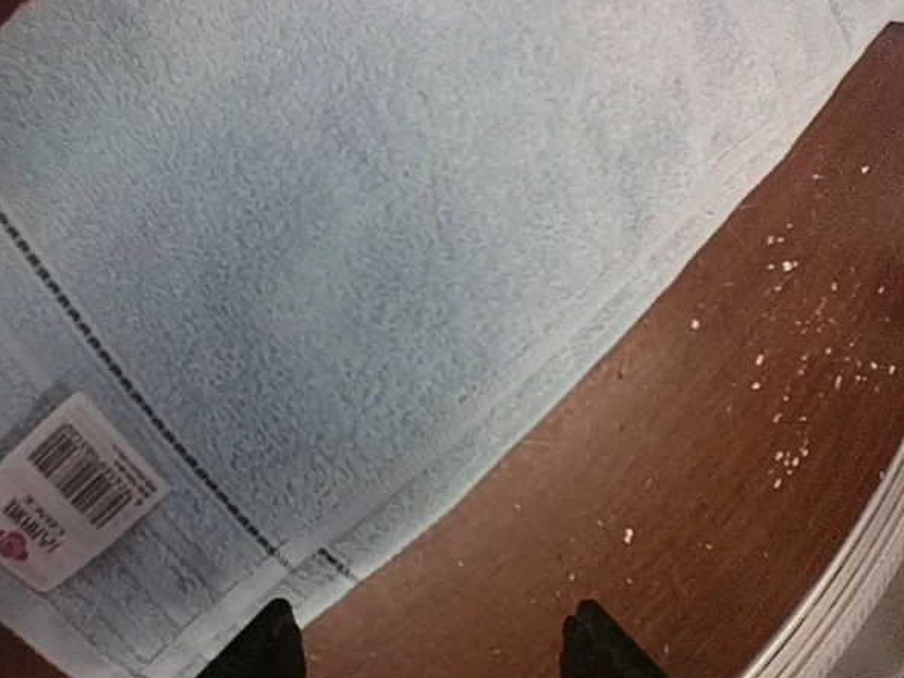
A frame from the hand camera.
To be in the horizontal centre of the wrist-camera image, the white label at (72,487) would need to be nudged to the right.
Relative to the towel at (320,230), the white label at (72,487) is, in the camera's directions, 59 millimeters to the left, 59 millimeters down and 11 millimeters back.
